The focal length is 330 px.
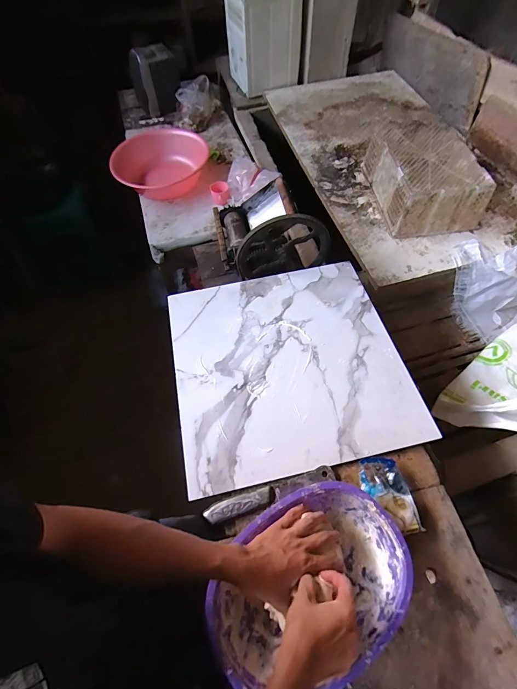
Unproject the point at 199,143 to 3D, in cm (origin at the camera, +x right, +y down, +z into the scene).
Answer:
(-29.9, -101.1, 165.4)

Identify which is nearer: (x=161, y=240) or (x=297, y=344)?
(x=297, y=344)

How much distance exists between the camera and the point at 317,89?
195.4 cm

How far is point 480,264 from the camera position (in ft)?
3.808

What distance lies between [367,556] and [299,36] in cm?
227.0

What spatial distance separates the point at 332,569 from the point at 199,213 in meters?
1.348

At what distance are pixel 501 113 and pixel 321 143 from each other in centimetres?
77.2

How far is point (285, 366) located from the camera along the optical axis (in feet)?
2.415

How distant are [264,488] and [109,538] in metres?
0.302

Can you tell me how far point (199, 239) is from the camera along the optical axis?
4.454 ft

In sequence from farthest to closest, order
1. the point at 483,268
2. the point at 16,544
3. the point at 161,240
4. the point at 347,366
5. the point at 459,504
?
the point at 161,240 → the point at 483,268 → the point at 459,504 → the point at 347,366 → the point at 16,544

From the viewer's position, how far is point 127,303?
1.846 metres

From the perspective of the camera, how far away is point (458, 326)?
4.111ft

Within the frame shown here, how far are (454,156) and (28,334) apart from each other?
2.124m

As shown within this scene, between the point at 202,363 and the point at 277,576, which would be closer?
the point at 277,576

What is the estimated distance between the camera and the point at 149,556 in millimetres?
380

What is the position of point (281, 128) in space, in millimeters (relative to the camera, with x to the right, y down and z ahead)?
(122, -1158, 1761)

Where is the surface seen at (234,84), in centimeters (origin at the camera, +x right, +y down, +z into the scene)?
(-15.9, -173.5, 219.4)

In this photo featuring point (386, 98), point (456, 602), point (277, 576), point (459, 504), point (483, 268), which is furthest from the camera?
point (386, 98)

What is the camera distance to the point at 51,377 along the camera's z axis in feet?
5.625

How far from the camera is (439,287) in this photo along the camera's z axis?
133.9cm

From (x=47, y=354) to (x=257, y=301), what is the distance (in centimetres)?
144.1

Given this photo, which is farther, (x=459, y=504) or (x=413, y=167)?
(x=413, y=167)
